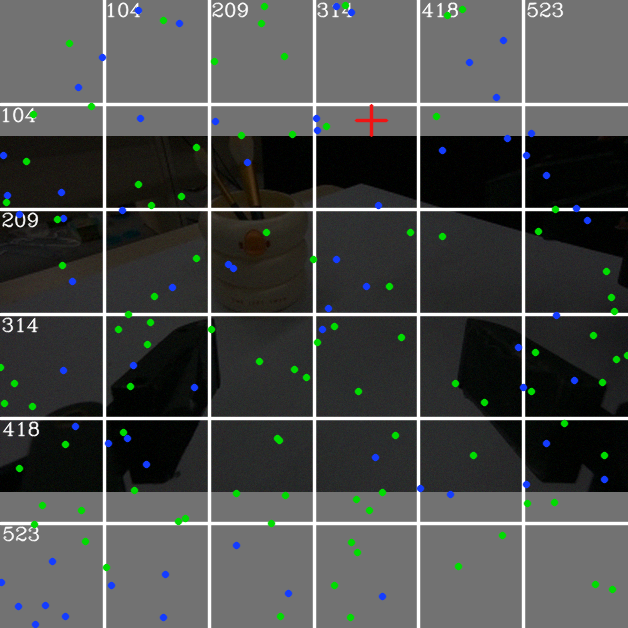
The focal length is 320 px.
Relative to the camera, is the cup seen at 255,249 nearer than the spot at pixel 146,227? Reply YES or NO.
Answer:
YES.
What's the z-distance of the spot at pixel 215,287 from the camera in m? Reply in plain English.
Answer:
Around 0.326 metres.
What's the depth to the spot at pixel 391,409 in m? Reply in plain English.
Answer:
The depth is 0.249 metres.
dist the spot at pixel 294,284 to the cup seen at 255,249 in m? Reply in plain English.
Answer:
Approximately 0.066 metres.
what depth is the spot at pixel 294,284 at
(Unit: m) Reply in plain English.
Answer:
0.325 metres, roughly.
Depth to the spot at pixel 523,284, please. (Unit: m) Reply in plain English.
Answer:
Approximately 0.393 metres.
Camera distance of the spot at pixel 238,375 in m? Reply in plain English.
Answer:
Around 0.270 metres.
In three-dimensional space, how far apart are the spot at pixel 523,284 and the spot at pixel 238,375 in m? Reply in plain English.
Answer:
The distance is about 0.355 metres.
